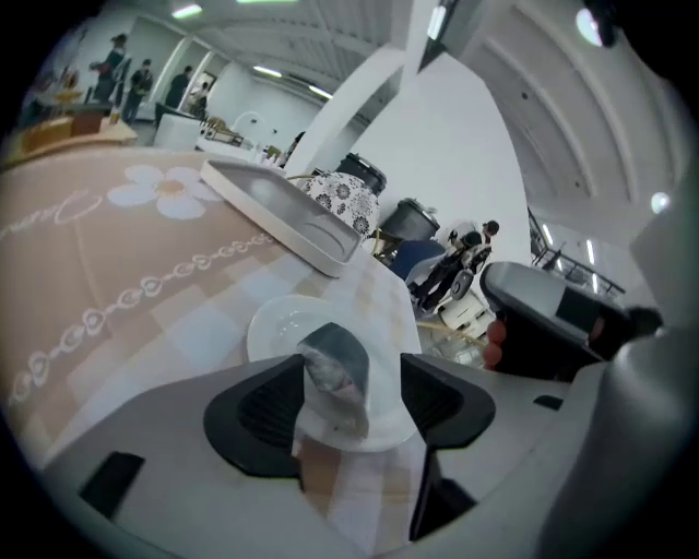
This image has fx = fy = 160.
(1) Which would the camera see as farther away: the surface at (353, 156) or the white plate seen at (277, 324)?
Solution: surface at (353, 156)
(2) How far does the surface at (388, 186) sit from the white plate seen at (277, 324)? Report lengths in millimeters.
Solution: 2566
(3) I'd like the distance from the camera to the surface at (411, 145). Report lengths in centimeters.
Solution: 191.1
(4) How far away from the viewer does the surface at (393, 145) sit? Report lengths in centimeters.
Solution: 194.9
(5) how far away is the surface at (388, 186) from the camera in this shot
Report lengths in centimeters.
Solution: 220.6
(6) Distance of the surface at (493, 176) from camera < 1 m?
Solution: No.
